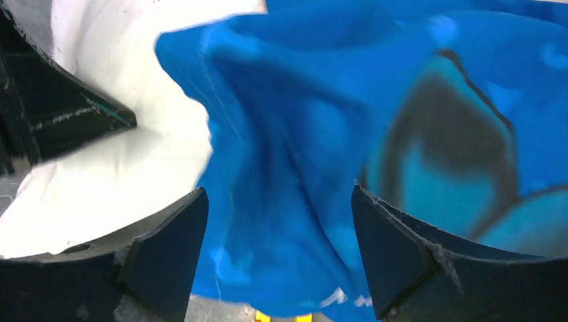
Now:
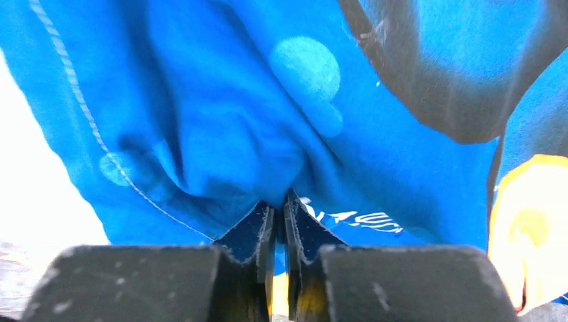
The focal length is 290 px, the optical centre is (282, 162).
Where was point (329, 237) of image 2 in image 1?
on the gripper
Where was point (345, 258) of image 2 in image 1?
on the gripper
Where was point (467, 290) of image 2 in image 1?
on the gripper
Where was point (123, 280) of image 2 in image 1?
on the gripper
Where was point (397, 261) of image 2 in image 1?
on the gripper
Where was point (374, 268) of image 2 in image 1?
on the gripper
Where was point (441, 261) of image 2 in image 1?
on the gripper
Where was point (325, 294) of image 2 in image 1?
on the gripper
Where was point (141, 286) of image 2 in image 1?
on the gripper
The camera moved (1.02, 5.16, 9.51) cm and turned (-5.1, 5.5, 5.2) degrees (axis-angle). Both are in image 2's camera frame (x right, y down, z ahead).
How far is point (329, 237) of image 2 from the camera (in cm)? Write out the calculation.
Match in image 1: it moves with the camera, so can't triangulate
Depth ≈ 8.5 cm
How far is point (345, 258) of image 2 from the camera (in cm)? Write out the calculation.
Match in image 1: it moves with the camera, so can't triangulate
Depth ≈ 3.3 cm
